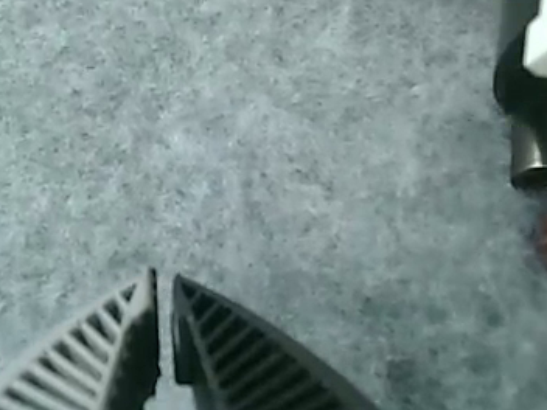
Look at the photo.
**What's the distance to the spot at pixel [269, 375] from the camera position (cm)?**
roughly 10.3cm

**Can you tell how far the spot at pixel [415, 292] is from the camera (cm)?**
roughly 17.6cm

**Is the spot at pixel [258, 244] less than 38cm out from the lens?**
yes

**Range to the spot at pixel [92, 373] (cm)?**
roughly 10.3cm

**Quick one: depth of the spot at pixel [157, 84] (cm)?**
roughly 20.1cm

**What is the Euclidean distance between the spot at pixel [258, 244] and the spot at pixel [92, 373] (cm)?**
roughly 8.2cm

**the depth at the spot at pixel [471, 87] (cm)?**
roughly 19.8cm

